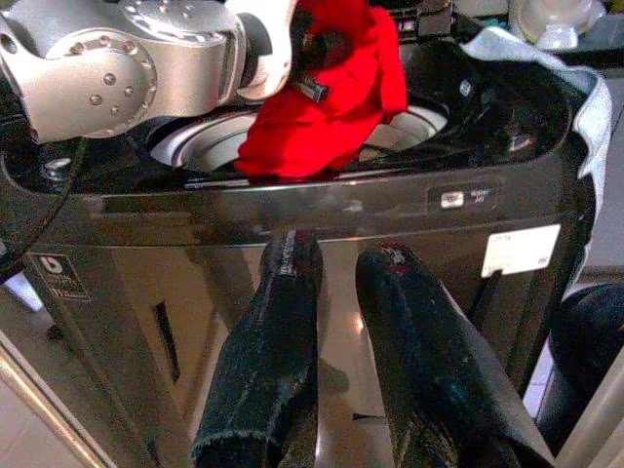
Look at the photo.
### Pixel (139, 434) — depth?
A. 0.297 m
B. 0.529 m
B

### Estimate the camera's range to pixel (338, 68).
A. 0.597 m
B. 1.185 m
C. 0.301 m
C

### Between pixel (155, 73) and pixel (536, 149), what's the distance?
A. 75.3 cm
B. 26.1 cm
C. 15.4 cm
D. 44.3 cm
B

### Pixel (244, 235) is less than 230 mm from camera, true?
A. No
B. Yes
A

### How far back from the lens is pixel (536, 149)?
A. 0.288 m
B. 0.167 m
A

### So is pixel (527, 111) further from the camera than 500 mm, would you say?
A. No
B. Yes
A

